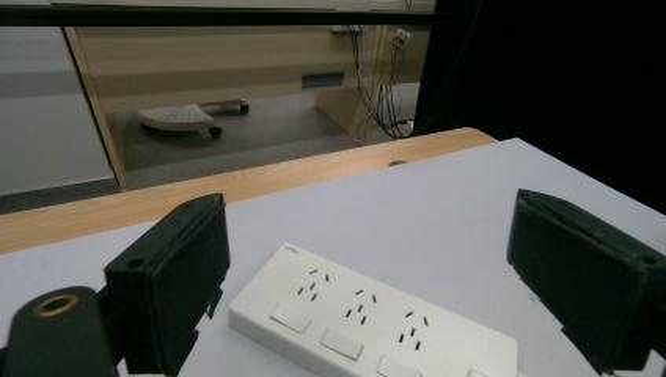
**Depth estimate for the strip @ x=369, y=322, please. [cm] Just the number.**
26.4

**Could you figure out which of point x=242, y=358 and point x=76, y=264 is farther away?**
point x=76, y=264

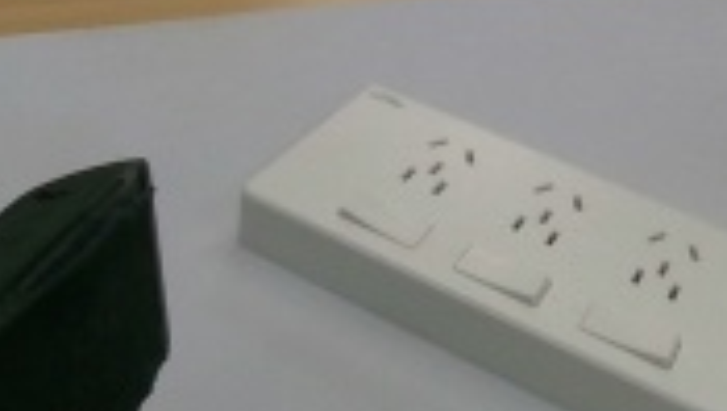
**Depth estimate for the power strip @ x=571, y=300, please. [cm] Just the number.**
28.2

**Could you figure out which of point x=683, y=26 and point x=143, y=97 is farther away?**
point x=683, y=26

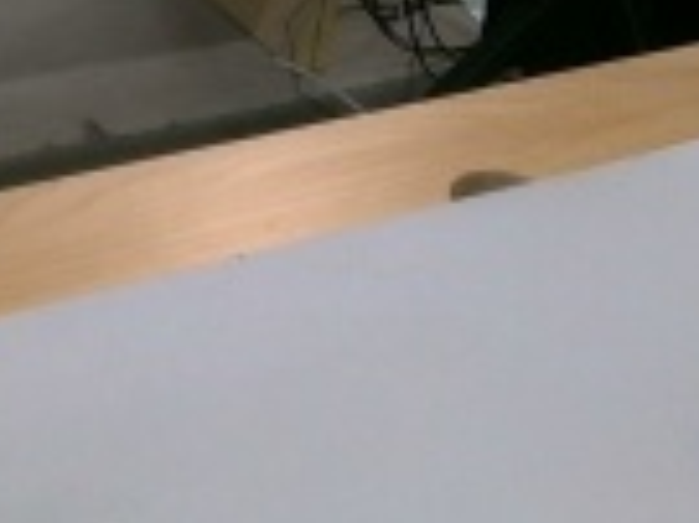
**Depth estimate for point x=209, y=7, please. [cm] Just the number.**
200.6

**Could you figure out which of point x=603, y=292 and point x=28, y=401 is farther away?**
point x=603, y=292

